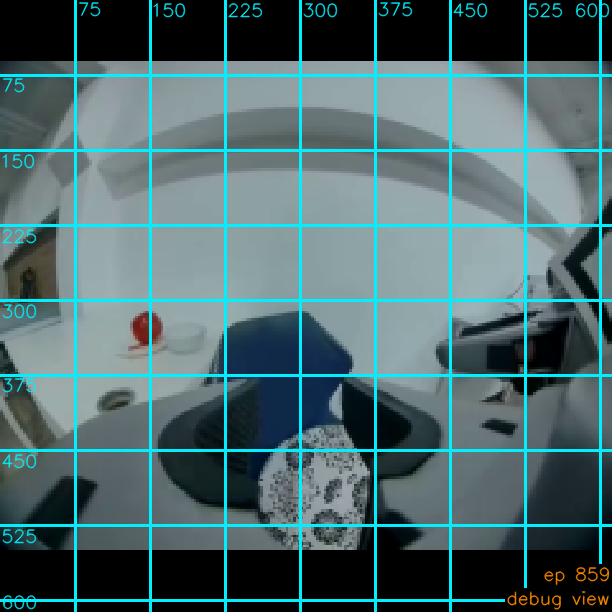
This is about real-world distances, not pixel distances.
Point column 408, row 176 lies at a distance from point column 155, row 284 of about one hundred eighteen centimetres.
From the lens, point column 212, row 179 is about fifty-one centimetres away.
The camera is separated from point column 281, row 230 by fifty-eight centimetres.
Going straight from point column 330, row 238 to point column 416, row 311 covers forty-eight centimetres.
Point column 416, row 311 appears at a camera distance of sixty-seven centimetres.
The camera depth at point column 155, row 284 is fifty-eight centimetres.
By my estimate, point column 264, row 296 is sixty-two centimetres from the camera.
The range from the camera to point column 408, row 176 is fifty-five centimetres.
